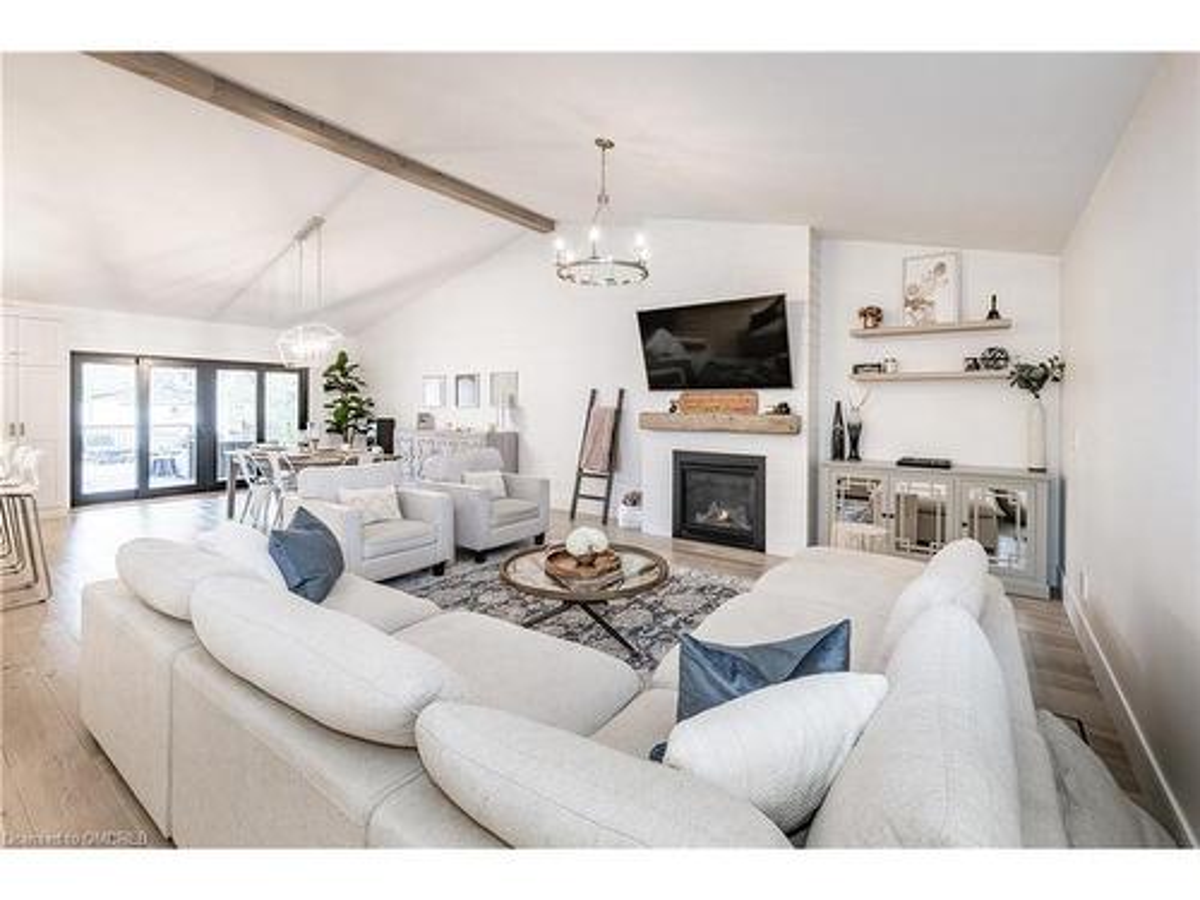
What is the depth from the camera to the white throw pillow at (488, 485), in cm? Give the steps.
Edges: (464, 483), (505, 483)
Real size parallel to the image plane ~ 35.5 cm
Size in the image = 505 - 464 = 41 px
Focal length ~ 570 px
Distance = focal length * real size / size in the image = 570 * 35.5 / 41 = 493.5 cm
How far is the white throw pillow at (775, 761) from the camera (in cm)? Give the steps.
Edges: (876, 673), (784, 833)
Real size parallel to the image plane ~ 31.2 cm
Size in the image = sqrt((876 - 784)**2 + (833 - 673)**2) = 185 px
Distance = focal length * real size / size in the image = 570 * 31.2 / 185 = 96.1 cm
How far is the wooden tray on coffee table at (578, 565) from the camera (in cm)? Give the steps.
Edges: (545, 563), (621, 564)
Real size parallel to the image plane ~ 37.8 cm
Size in the image = sqrt((621 - 545)**2 + (564 - 563)**2) = 76 px
Distance = focal length * real size / size in the image = 570 * 37.8 / 76 = 283.5 cm
